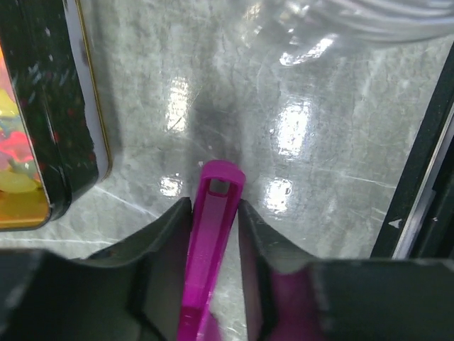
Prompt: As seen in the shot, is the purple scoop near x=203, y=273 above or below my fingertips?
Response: below

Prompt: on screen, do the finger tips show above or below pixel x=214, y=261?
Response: above

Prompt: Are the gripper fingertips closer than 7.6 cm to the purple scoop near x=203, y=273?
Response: yes

